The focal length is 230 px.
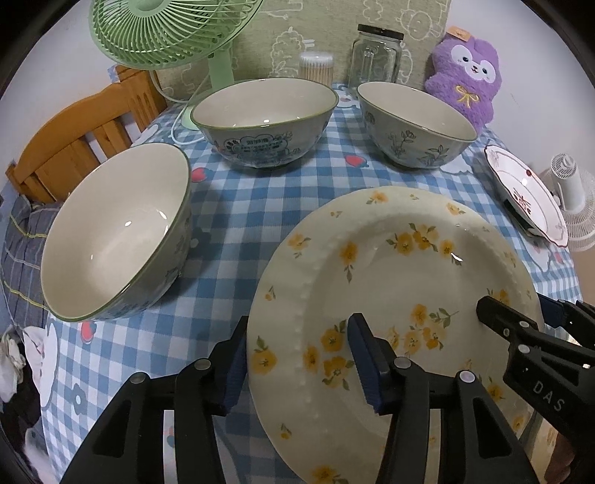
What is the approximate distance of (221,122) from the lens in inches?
7.11

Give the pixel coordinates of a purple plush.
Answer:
(465, 82)

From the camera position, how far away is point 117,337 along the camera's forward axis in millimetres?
127

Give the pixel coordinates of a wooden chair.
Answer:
(74, 138)

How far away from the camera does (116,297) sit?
0.236 feet

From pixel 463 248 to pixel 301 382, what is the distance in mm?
143

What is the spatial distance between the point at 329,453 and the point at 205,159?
10.69 inches

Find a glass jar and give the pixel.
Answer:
(375, 56)

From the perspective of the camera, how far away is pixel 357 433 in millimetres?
87

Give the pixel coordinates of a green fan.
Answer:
(171, 34)

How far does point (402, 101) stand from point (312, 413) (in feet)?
0.97

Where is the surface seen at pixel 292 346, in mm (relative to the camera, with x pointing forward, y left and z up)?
(99, 4, -39)

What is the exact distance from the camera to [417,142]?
0.492 feet

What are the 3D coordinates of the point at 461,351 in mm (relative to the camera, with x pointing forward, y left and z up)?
(118, -109, -62)

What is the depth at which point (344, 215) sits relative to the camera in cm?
13.5

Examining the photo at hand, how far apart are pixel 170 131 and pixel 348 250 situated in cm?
31.8

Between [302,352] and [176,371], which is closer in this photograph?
[302,352]

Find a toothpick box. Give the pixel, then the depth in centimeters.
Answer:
(315, 65), 25.6 centimeters

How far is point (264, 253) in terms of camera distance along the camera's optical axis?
6.36 inches

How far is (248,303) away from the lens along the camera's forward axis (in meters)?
0.14

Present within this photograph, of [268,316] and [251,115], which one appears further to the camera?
[251,115]

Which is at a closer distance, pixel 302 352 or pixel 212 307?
pixel 302 352
